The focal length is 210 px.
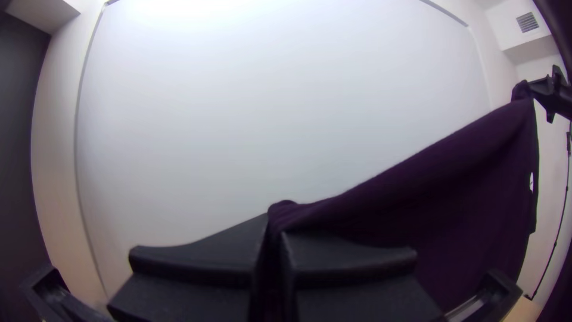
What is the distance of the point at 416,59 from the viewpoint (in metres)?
0.522

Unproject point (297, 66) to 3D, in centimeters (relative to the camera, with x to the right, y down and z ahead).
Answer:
(7.0, -27.1, 51.9)

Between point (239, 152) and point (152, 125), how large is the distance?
0.276 metres

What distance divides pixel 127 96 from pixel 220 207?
0.469 metres

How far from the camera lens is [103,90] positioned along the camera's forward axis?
0.517m

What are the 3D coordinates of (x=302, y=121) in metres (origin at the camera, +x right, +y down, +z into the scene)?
(0.080, -0.112, 0.524)

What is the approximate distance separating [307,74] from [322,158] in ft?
0.766

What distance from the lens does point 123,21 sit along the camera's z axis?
1.664ft

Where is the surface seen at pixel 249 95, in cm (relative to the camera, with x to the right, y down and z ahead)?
(-5.9, -18.5, 52.1)

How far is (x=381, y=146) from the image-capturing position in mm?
529

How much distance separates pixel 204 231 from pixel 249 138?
285 millimetres

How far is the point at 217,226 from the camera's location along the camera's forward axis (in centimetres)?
53.0

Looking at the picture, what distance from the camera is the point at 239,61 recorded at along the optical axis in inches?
20.40

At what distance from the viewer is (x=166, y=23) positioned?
51.0cm

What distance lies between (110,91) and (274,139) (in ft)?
1.962

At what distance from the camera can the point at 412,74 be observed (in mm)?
523

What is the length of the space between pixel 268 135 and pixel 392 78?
0.432 metres

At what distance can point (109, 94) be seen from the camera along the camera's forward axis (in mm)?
518
